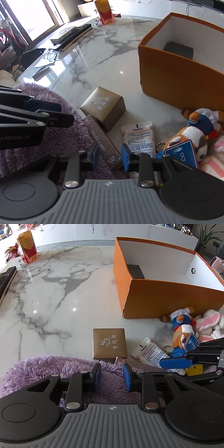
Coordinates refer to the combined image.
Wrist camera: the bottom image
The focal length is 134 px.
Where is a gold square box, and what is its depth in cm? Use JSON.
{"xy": [109, 343], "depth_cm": 23.3}
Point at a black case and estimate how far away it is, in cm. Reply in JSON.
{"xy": [135, 270], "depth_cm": 35.7}
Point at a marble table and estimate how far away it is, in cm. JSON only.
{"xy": [55, 290], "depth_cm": 35.0}
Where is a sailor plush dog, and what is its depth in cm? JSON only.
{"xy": [182, 324], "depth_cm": 26.0}
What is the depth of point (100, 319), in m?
0.31
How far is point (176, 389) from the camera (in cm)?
7.2
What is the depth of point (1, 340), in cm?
26.1
